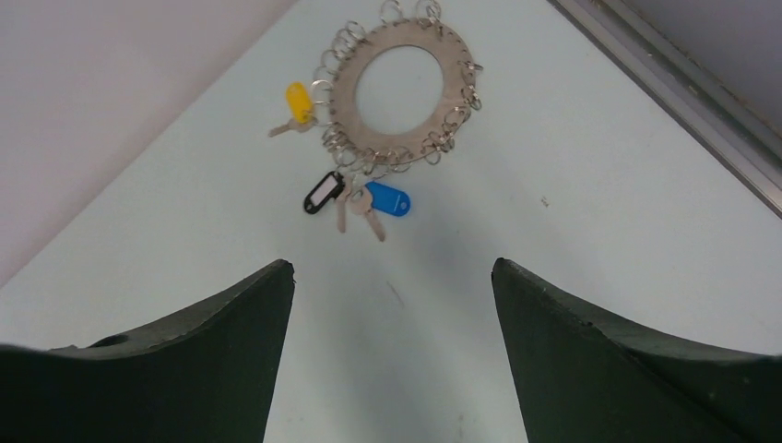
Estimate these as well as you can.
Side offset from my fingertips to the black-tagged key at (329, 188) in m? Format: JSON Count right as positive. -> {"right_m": -0.059}
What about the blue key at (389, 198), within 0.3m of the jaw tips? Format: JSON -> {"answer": true}
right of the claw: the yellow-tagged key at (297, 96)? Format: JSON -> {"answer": false}
